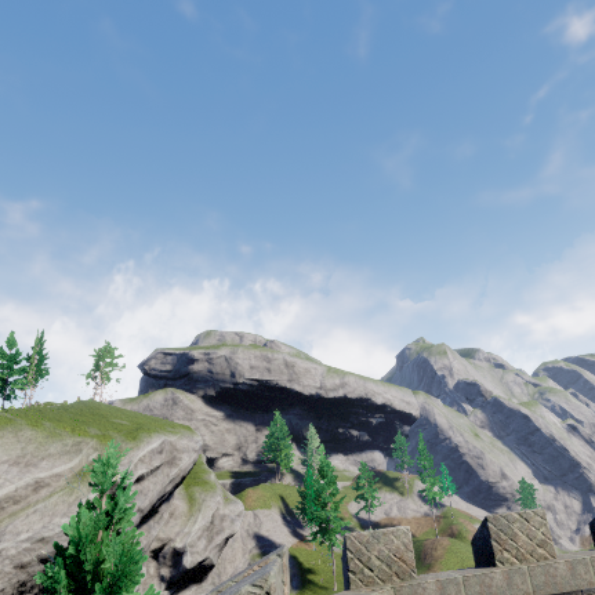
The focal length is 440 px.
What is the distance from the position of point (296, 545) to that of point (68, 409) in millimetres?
33914

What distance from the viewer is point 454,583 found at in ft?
25.0

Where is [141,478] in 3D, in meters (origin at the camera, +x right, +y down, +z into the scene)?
(-13.40, 16.29, 39.67)

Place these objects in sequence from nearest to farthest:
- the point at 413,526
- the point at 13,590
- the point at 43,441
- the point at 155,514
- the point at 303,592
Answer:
1. the point at 13,590
2. the point at 43,441
3. the point at 155,514
4. the point at 303,592
5. the point at 413,526

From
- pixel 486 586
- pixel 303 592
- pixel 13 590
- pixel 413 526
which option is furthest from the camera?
pixel 413 526

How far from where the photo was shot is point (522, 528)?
8321mm

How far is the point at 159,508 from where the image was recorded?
4429 centimetres

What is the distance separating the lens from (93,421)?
4505cm

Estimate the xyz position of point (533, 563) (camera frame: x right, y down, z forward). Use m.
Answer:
(4.72, 5.38, 7.83)

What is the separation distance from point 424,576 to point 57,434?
39.4 meters

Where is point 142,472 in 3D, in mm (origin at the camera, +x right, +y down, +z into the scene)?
(-13125, 15627, 39246)

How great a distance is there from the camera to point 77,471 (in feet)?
122

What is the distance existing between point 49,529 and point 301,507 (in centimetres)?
4036

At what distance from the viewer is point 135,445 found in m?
40.7

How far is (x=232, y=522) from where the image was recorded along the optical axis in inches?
2049

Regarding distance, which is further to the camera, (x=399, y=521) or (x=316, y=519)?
(x=399, y=521)

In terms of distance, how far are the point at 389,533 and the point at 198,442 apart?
44.2 m

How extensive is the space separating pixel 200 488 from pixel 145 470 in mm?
16475

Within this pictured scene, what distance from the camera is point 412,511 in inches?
2923

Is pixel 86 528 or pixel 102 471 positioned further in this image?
pixel 102 471

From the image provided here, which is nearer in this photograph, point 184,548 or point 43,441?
point 43,441

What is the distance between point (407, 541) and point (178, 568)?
46.7 m

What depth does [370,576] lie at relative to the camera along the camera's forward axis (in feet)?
26.4
